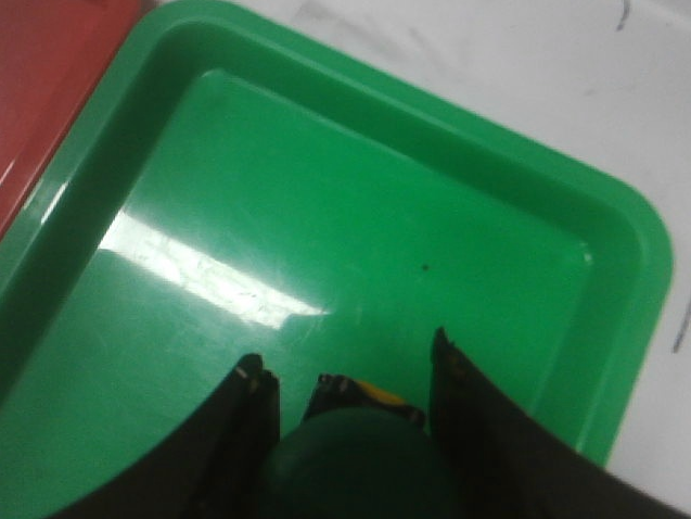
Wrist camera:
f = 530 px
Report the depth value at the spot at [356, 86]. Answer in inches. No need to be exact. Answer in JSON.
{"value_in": 10}
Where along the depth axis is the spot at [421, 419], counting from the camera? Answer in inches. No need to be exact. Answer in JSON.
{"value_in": 4}
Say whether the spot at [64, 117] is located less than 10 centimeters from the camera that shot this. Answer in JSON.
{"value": false}
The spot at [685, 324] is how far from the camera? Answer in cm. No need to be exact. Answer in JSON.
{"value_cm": 26}
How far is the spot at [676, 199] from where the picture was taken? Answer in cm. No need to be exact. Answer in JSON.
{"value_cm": 27}
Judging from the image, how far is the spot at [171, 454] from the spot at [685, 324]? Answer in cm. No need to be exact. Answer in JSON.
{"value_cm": 27}
